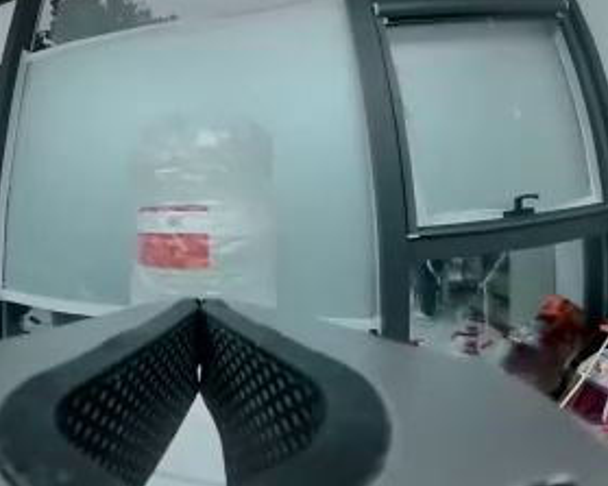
Please verify whether the lens is less than 270 cm from the spot at pixel x=310, y=181. Yes.
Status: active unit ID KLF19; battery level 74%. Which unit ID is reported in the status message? The reported unit ID is KLF19.
Estimate the camera's range to the spot at pixel x=55, y=286. Report lengths in centimetres. Reply in plain English. The depth of the spot at pixel x=55, y=286 is 117.2 cm.
Tell me: the spot at pixel x=77, y=51 or the point at x=203, y=210, which is nearer the camera? Reply in plain English. For the spot at pixel x=77, y=51 versus the point at x=203, y=210, closer to the camera is the point at x=203, y=210.
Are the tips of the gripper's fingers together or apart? The tips of the gripper's fingers are together.
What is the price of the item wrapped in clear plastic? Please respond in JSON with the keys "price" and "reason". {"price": null, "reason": "The price cannot be determined from the photo."}
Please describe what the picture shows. The picture shows a gripper with dark, perforated fingers over a grey surface, with a clear plastic package bearing a label in front of frosted, dark-framed windows.
